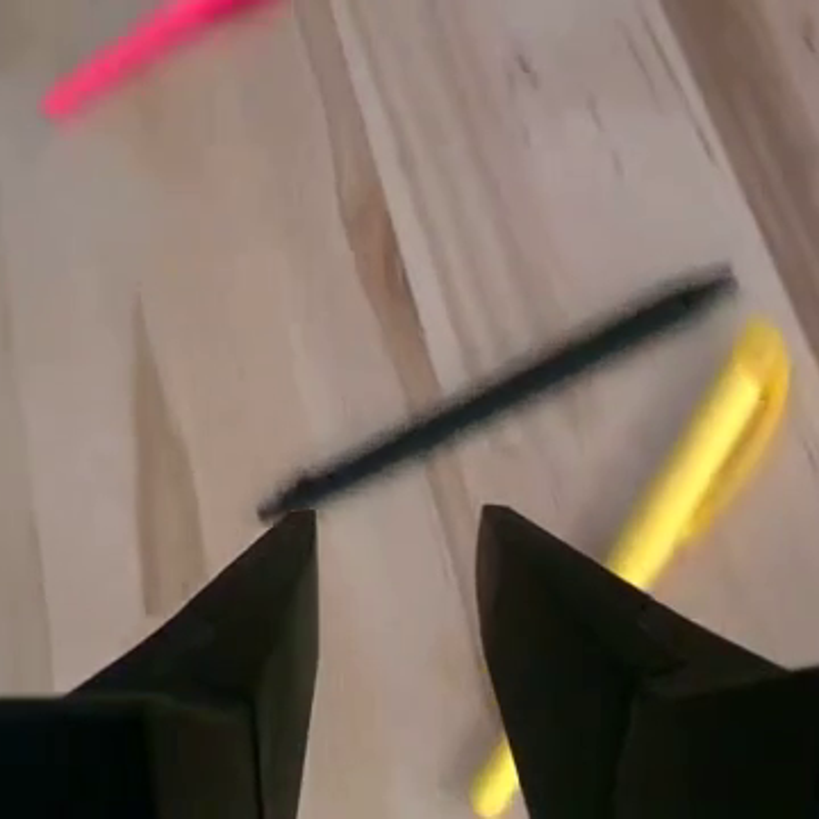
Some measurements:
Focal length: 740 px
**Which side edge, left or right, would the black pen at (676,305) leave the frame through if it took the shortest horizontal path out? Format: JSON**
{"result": "right"}

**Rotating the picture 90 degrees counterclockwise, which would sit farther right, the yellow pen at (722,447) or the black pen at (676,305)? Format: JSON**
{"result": "the yellow pen"}

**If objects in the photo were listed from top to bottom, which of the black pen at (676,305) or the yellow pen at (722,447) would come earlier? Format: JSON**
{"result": "the black pen"}

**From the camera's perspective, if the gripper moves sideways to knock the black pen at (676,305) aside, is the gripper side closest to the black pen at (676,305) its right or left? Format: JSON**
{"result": "right"}

